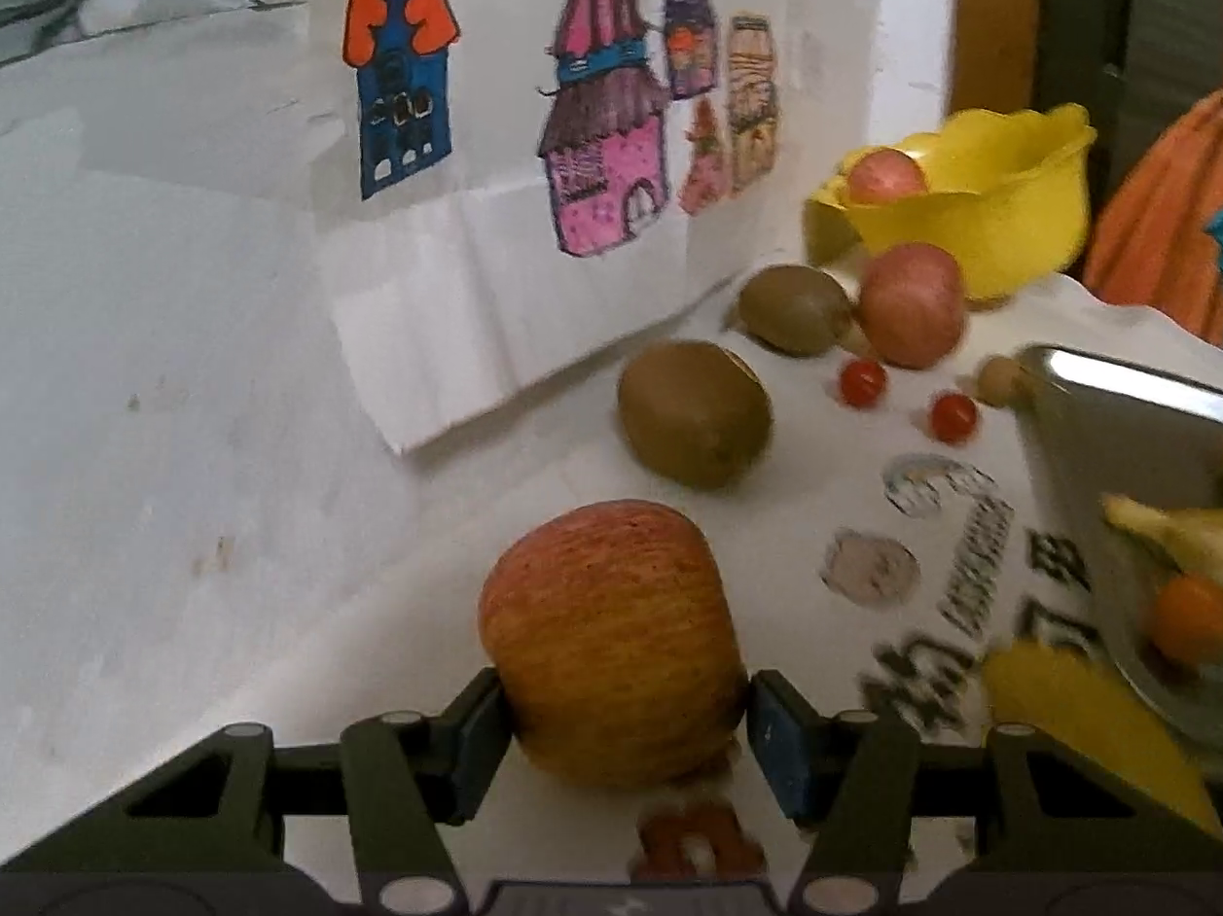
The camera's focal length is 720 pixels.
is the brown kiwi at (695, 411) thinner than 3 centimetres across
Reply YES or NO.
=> NO
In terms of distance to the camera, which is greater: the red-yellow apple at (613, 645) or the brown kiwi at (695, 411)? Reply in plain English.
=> the brown kiwi
